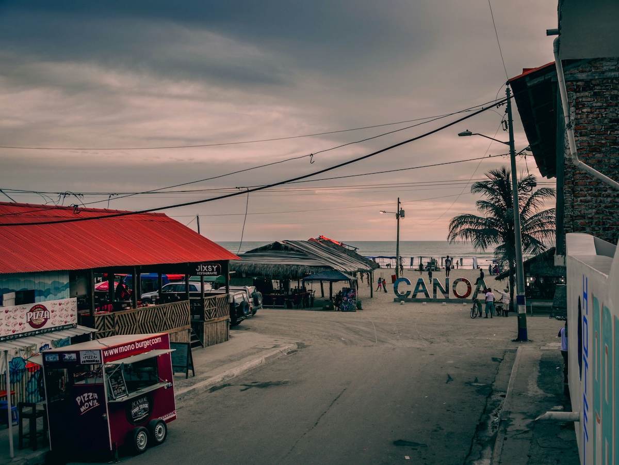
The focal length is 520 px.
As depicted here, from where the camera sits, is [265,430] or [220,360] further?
[220,360]

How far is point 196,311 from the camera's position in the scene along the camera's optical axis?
22.1 metres

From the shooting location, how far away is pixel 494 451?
9.23 metres

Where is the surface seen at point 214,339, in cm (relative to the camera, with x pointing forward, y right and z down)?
(2097, -380, 428)

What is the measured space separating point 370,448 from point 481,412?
3627 millimetres

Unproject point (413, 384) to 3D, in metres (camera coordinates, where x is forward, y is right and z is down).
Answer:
(14.33, 2.87, 4.15)

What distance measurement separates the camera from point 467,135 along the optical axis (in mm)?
20781

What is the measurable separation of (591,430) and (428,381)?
934 cm

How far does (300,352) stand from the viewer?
19.8 meters

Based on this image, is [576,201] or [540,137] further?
[540,137]

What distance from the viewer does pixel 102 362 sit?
9.38m

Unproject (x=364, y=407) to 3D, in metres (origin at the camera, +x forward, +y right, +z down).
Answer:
(12.11, 1.29, 4.05)

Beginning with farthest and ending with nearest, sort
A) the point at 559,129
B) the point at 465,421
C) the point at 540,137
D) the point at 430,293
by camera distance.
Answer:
the point at 430,293, the point at 540,137, the point at 559,129, the point at 465,421

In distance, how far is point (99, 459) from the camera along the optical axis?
30.7 feet

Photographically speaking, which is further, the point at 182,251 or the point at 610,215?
the point at 182,251

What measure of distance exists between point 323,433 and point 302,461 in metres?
1.47

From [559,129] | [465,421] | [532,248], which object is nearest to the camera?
[465,421]

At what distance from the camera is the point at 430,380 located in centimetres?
1477

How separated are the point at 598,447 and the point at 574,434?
584 centimetres

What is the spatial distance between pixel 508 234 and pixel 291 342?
1646cm

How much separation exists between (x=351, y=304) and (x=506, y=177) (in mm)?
12094

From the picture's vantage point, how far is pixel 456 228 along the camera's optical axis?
108 ft

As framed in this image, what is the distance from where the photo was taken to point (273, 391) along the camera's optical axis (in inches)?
547
